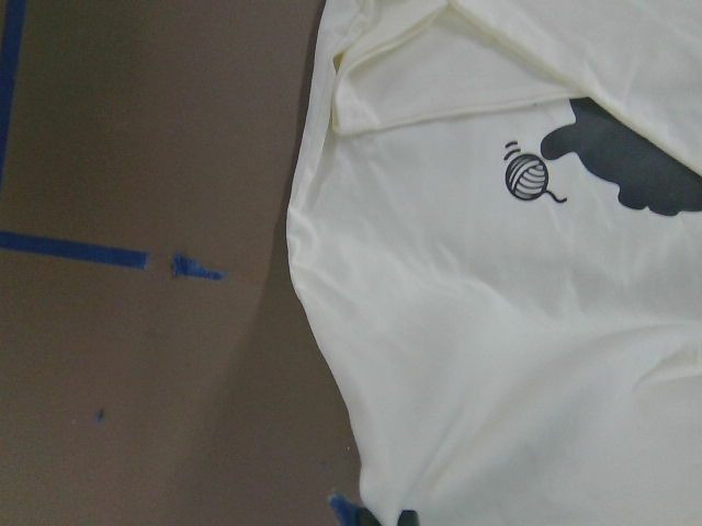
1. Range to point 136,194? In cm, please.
30.7 cm
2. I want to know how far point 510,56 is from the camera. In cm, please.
33.1 cm
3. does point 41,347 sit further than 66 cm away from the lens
no
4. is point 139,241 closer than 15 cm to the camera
no
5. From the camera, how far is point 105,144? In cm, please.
30.3 cm
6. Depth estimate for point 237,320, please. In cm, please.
32.0 cm
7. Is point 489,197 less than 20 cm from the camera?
no
